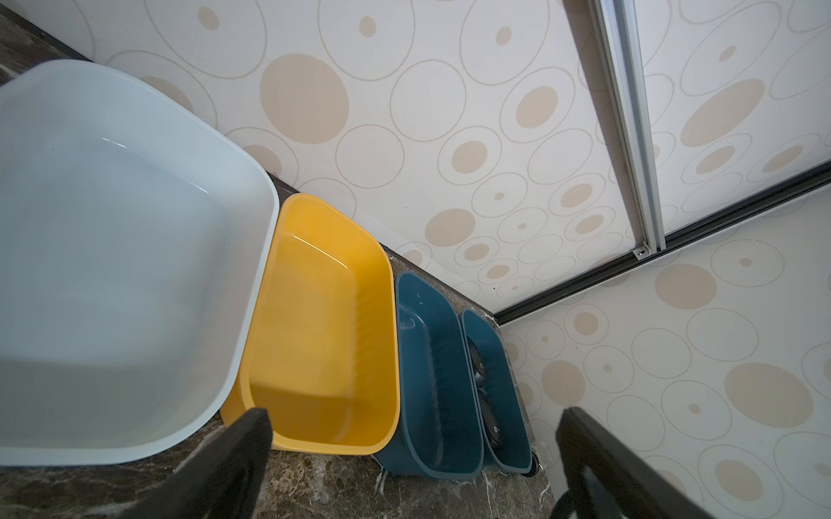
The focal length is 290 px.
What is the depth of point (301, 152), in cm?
41.4
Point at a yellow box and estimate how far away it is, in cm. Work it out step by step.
Pixel: (318, 366)
Opposite edges: (299, 451), (364, 230)
Span in the image = sqrt((364 - 299)**2 + (451 - 230)**2) = 230 px
Physical span ~ 24.9 cm
Depth = focal length * physical span / span in the image = 290 * 24.9 / 230 = 31.4 cm
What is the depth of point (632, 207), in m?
0.61
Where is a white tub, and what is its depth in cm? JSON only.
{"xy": [140, 208], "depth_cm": 24.8}
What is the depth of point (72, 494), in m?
0.16
